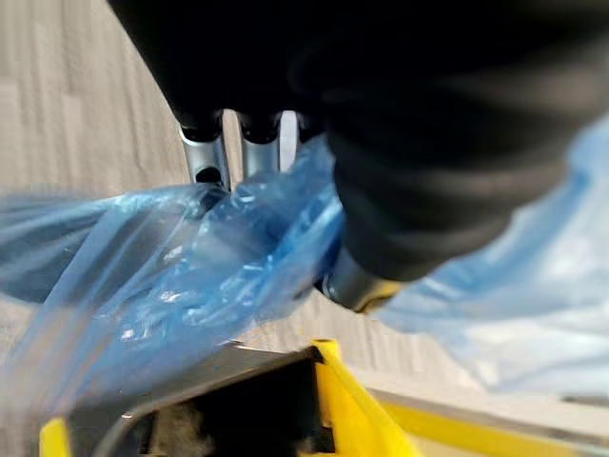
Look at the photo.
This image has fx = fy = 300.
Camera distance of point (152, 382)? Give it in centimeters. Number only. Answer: 11.8
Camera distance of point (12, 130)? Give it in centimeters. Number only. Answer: 47.2
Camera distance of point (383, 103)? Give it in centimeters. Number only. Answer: 4.8
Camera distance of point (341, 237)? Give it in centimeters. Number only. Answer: 9.1
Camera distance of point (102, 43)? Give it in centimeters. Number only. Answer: 57.6
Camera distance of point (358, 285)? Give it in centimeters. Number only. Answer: 9.3
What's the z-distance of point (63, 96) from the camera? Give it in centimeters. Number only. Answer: 52.4
